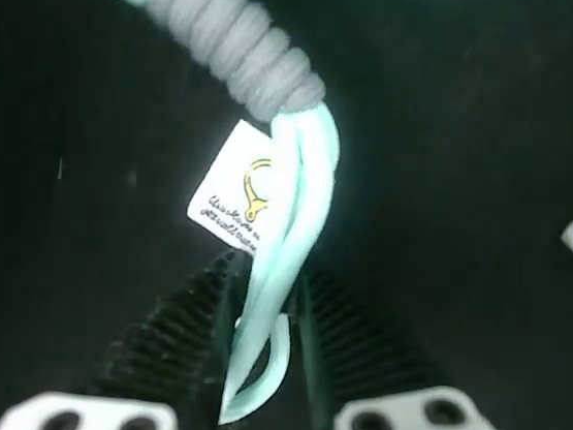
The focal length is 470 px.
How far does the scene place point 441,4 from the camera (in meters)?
0.110

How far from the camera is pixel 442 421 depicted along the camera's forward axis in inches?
3.07

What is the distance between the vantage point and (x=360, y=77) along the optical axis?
0.118 meters

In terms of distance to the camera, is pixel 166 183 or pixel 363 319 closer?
pixel 363 319

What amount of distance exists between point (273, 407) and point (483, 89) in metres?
0.126

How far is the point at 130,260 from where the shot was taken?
0.146 meters

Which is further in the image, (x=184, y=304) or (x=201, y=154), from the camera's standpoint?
(x=201, y=154)

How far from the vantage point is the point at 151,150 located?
0.425ft

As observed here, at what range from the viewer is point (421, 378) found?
8.6cm

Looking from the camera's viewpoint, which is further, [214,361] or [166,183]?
[166,183]

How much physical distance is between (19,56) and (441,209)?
120 millimetres

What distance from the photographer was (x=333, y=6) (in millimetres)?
111

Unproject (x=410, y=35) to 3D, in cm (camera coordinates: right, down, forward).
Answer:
(3.0, -4.4, 11.3)

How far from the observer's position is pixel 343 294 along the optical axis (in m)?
0.111

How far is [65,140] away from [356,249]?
8.8cm

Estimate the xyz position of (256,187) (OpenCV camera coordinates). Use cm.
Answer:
(-0.8, -0.8, 13.3)

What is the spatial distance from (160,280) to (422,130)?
0.091m
